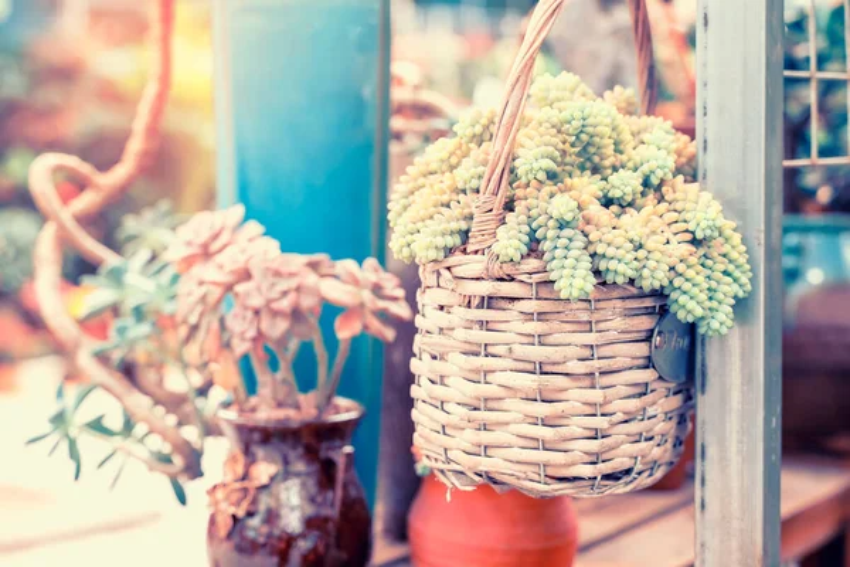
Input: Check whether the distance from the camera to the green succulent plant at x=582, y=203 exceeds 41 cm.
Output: Yep.
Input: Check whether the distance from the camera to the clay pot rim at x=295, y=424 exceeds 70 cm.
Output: Yep.
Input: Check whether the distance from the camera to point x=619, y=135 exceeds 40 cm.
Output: Yep.
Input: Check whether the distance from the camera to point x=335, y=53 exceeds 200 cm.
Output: Nope.
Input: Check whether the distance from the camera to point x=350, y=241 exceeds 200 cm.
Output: Nope.
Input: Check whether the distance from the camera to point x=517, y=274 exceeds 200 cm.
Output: Nope.
